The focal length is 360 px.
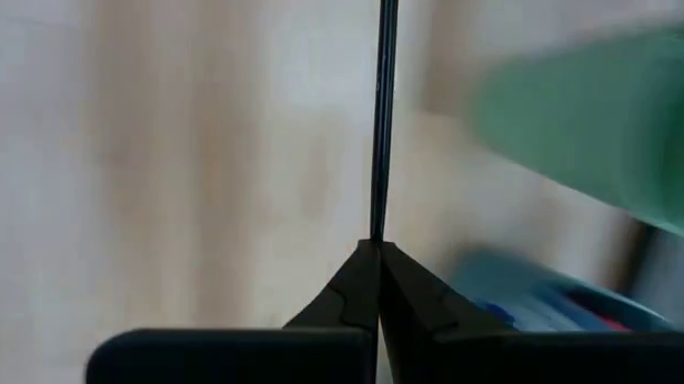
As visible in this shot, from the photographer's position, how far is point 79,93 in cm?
18.1

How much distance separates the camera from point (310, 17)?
7.81 inches

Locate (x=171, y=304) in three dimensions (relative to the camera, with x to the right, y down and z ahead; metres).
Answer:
(-0.105, 0.070, 0.222)

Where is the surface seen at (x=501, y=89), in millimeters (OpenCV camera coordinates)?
(95, -61, 215)

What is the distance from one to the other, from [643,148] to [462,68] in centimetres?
12.2

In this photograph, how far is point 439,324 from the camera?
0.060 meters

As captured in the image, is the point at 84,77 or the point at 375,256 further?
the point at 84,77

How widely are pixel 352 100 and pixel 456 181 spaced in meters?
0.093

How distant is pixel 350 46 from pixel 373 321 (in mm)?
180

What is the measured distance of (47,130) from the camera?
182mm

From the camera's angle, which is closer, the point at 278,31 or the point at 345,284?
the point at 345,284

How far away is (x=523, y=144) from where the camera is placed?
0.199 m

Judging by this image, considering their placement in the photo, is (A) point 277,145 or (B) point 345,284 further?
(A) point 277,145

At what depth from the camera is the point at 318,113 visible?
0.213 meters

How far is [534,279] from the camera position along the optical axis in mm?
216

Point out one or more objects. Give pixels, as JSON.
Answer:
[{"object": "thin dark brush", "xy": [380, 117]}]

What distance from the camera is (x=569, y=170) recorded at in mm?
172

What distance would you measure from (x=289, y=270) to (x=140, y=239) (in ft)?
0.295
